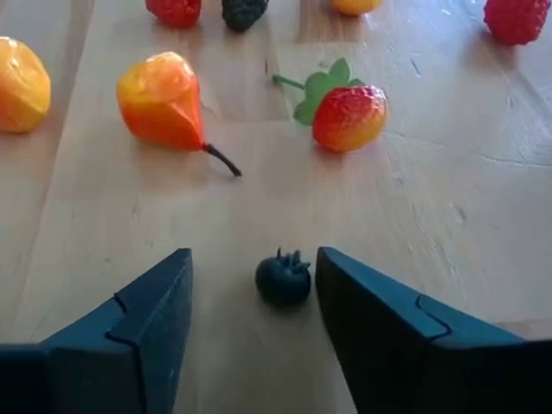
1. A scanner reads this picture one horizontal line at a time, beginning with the top line. Which of the dark berry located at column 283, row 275 or the green leaf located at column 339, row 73 does it reach first?
The green leaf.
2. If a loop walks image rows from top to bottom, which of the dark berry or the green leaf does it hit first?
The green leaf.
